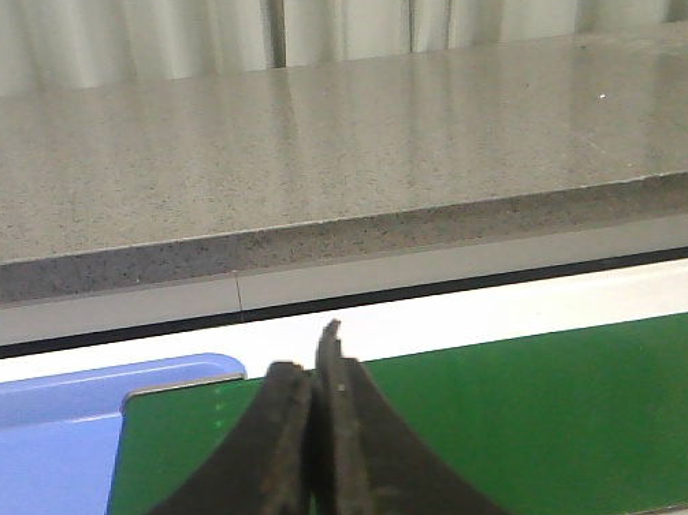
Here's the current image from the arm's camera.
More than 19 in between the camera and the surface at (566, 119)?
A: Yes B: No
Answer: A
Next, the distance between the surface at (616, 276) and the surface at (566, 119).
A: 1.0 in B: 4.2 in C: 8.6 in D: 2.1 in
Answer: C
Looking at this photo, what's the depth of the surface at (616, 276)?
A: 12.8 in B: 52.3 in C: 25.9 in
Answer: C
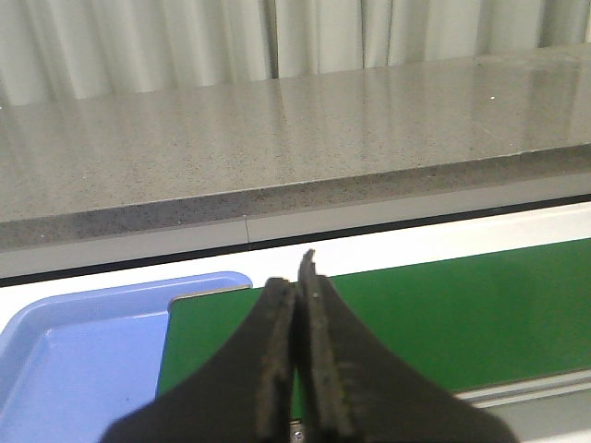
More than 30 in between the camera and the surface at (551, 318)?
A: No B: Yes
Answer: A
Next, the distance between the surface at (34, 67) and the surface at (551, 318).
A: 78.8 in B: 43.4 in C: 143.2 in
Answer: B
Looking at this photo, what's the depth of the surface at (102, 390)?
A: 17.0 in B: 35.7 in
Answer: A
